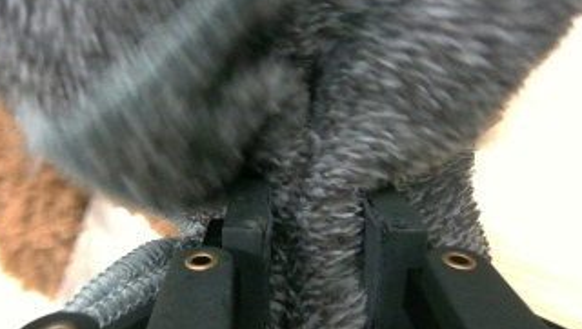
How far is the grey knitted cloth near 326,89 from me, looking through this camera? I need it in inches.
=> 3.4 in
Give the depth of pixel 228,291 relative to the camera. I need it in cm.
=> 6.2 cm
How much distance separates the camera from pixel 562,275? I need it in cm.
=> 16.2 cm
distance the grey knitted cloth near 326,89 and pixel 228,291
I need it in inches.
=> 1.9 in
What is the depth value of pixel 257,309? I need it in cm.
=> 7.7 cm
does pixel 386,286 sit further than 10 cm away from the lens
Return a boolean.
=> False
